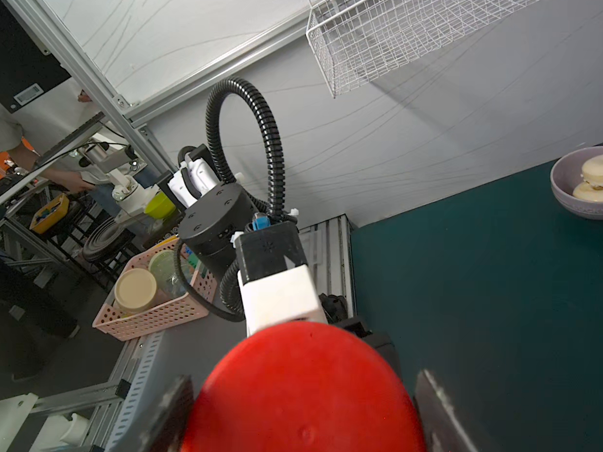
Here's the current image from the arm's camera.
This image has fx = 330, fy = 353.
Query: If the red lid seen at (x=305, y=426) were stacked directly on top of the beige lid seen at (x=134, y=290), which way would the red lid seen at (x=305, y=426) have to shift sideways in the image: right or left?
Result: Left
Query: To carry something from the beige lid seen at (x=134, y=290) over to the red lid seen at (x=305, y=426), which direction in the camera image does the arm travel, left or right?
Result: Right
